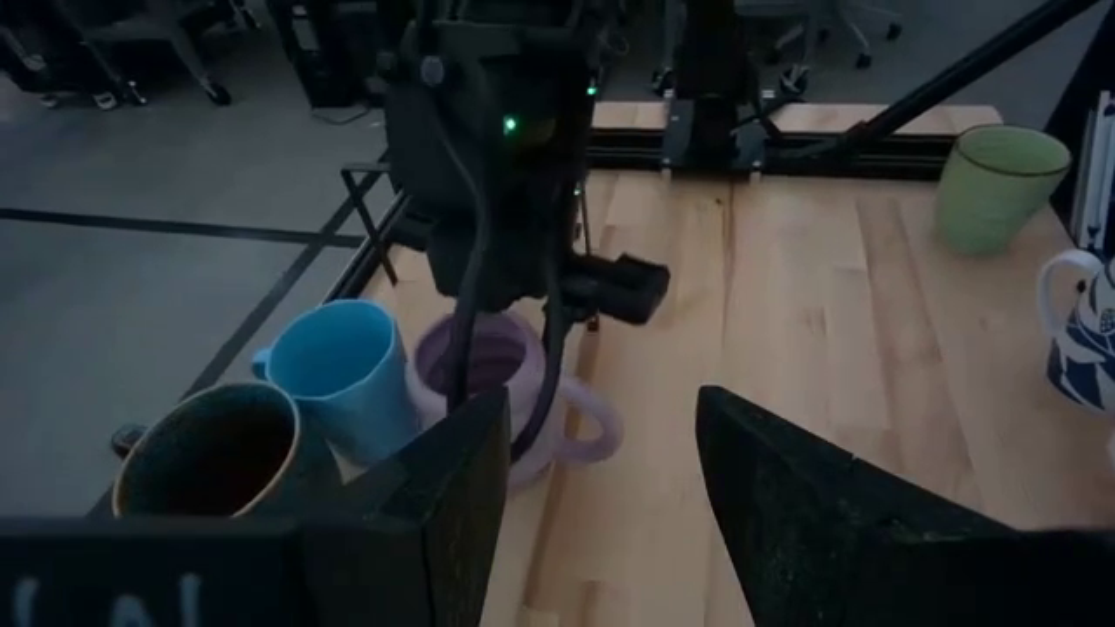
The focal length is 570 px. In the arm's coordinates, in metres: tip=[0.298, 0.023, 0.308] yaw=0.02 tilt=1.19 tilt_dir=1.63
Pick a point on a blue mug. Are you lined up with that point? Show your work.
Blue mug: pixel (335, 359)
Going straight down, the gripper lands: below the picture
Offset right in the picture ≈ -0.198 m
Offset up in the picture ≈ 0.220 m
Picture right, in the arm's axes = (cos(yaw), sin(yaw)) = (cos(0.02), sin(0.02)) = (1.000, 0.020)
Picture up, in the arm's axes = (-sin(yaw), cos(yaw)) = (-0.020, 1.000)
Move = offset right × picture right + offset up × picture up = -0.198 × (1.000, 0.020) + 0.220 × (-0.020, 1.000) = (-0.202, 0.216) m
Goal = tip + move = (0.298, 0.023) + (-0.202, 0.216) = (0.096, 0.239) m
Distance to move = √((-0.202)² + 0.216²) = 0.296 m
Lined up (within 0.02 m)? 0.296 ≥ 0.02, so no
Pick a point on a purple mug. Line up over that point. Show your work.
Purple mug: pixel (506, 356)
Going straight down, the gripper lands: below the picture
Offset right in the picture ≈ -0.064 m
Offset up in the picture ≈ 0.192 m
Picture right, in the arm's axes = (cos(yaw), sin(yaw)) = (cos(0.02), sin(0.02)) = (1.000, 0.020)
Picture up, in the arm's axes = (-sin(yaw), cos(yaw)) = (-0.020, 1.000)
Move = offset right × picture right + offset up × picture up = -0.064 × (1.000, 0.020) + 0.192 × (-0.020, 1.000) = (-0.068, 0.191) m
Goal = tip + move = (0.298, 0.023) + (-0.068, 0.191) = (0.230, 0.214) m
Distance to move = √((-0.068)² + 0.191²) = 0.203 m
Lined up already (within 0.02 m)? 0.203 ≥ 0.02, so no
